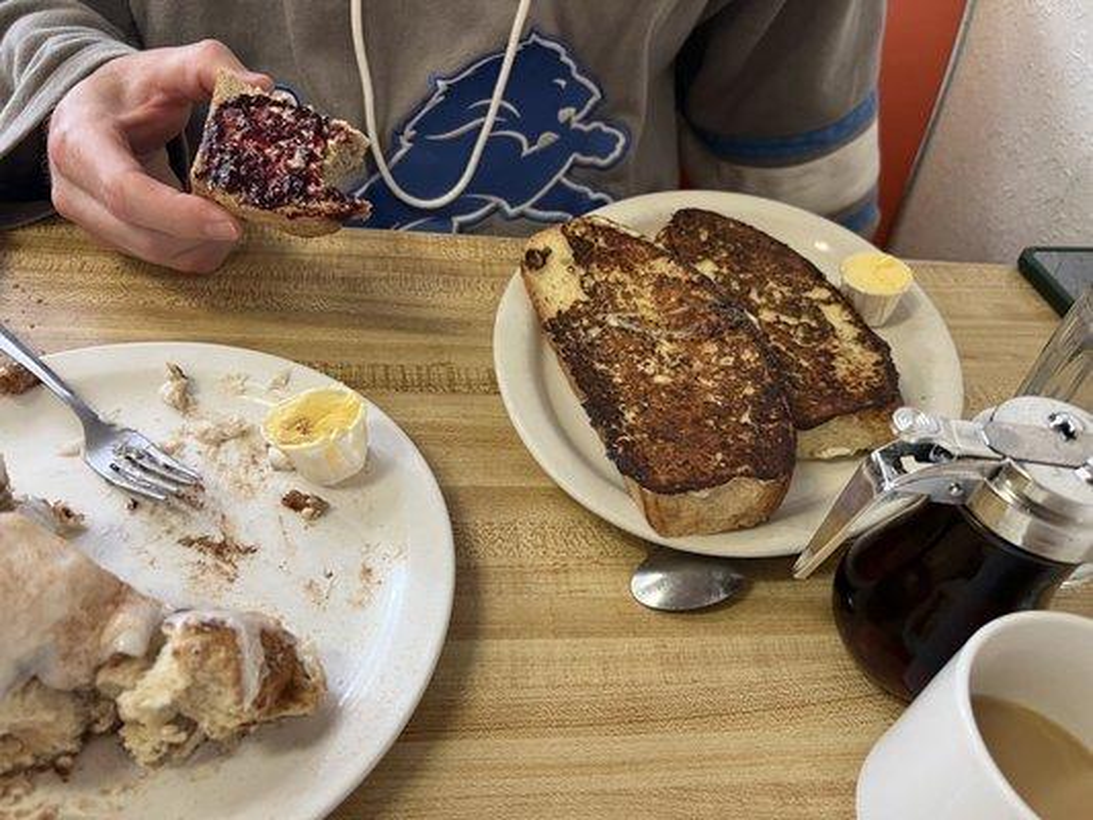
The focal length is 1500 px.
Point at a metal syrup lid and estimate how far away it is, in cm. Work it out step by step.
Position in the image: (1040, 486)
Endpoints: (1032, 396), (1048, 558)
Size in the image = sqrt((1048 - 1032)**2 + (558 - 396)**2) = 163 px
True size ~ 6.3 cm
Distance = focal length * true size / size in the image = 1500 * 6.3 / 163 = 58.0 cm
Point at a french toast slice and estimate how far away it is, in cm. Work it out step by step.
Position in the image: (665, 378)
Endpoints: (562, 226), (759, 521)
Size in the image = sqrt((759 - 562)**2 + (521 - 226)**2) = 355 px
True size ~ 18.0 cm
Distance = focal length * true size / size in the image = 1500 * 18.0 / 355 = 76.1 cm
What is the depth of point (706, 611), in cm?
69.1
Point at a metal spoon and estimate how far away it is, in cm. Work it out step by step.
Position in the image: (683, 581)
Endpoints: (630, 581), (745, 581)
Size in the image = 745 - 630 = 115 px
True size ~ 5.3 cm
Distance = focal length * true size / size in the image = 1500 * 5.3 / 115 = 69.1 cm
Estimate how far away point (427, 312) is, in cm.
81.9
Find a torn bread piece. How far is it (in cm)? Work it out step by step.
Position in the image: (277, 160)
Endpoints: (206, 121), (368, 210)
Size in the image = sqrt((368 - 206)**2 + (210 - 121)**2) = 185 px
True size ~ 9.4 cm
Distance = focal length * true size / size in the image = 1500 * 9.4 / 185 = 76.2 cm
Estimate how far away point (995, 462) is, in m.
0.59
